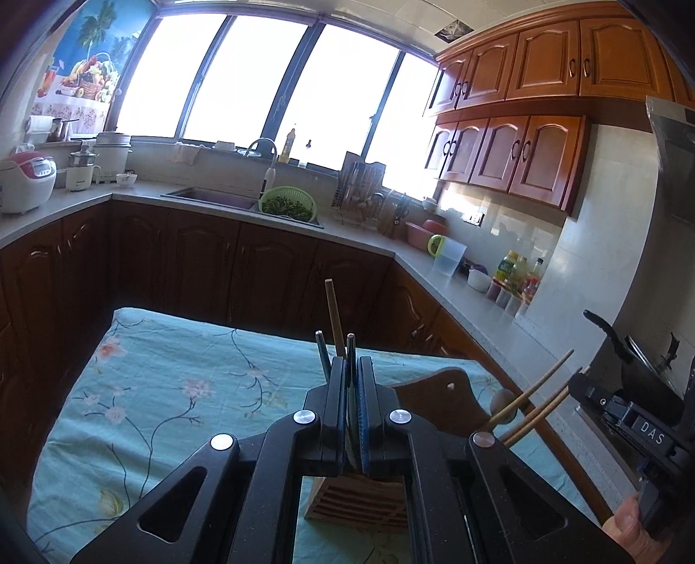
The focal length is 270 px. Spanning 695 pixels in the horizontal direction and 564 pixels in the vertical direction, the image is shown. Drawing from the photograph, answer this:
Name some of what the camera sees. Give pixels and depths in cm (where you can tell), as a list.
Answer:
- green colander (287, 203): 136.9 cm
- wooden slatted utensil holder (356, 503): 16.7 cm
- thin dark metal utensil handle (350, 346)
- dark wooden spatula (438, 391): 19.3 cm
- rice cooker (23, 181)
- teal floral cloth (174, 391): 27.3 cm

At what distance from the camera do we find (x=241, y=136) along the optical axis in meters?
1.522

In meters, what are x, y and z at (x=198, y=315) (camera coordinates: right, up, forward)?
(-0.768, -0.092, 1.206)

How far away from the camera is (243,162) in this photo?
1457 mm

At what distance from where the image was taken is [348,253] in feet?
4.069

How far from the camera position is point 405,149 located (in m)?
1.813

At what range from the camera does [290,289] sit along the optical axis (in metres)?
1.261

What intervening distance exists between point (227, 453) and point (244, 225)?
1.151 metres

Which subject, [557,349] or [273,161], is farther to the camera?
[273,161]

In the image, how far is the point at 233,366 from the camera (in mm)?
356

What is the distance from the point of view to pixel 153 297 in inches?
43.41

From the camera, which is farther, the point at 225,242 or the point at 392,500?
the point at 225,242

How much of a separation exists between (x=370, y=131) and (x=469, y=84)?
817 mm

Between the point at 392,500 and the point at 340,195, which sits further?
the point at 340,195

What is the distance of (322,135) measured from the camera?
164.3 centimetres

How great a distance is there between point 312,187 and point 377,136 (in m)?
0.671

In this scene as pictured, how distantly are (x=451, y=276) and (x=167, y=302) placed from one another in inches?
55.40

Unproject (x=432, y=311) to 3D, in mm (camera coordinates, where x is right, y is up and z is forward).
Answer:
(287, -52, 914)
